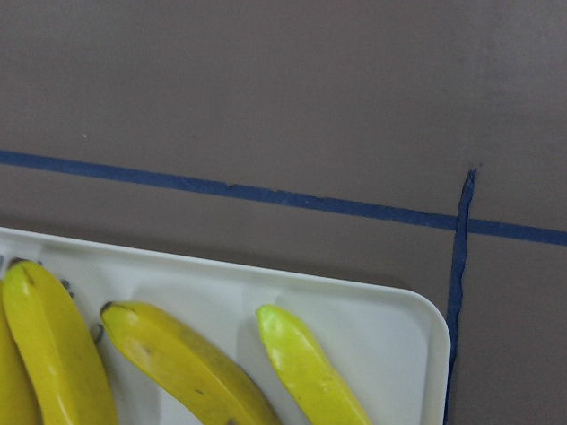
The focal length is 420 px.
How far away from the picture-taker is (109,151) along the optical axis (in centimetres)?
30.3

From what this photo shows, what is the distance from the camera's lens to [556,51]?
0.300 m

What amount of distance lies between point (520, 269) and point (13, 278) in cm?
33.4

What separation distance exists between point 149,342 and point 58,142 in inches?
6.39

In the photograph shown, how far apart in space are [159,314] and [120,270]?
0.047m

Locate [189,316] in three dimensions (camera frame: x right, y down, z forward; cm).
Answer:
(-6.5, 7.1, 28.7)

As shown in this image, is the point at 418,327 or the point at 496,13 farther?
the point at 496,13

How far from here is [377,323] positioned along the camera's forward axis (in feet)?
0.923

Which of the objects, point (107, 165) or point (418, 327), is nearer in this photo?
point (418, 327)

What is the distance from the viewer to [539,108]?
0.296 m

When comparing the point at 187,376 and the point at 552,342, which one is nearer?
the point at 187,376

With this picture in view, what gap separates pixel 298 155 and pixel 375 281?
0.104 metres

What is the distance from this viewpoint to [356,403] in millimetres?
264

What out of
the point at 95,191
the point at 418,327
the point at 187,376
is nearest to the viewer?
the point at 187,376

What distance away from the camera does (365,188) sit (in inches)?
11.58

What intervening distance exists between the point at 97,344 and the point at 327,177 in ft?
0.649

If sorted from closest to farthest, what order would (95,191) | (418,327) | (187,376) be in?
1. (187,376)
2. (418,327)
3. (95,191)

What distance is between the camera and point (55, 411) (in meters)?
0.248

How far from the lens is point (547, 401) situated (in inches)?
10.86

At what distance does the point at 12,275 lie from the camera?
0.265 metres

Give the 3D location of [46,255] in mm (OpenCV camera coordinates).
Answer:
(-167, 31, 293)

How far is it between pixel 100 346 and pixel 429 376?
0.224 meters

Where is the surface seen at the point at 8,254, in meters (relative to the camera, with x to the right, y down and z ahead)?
(-0.194, 0.030, 0.294)
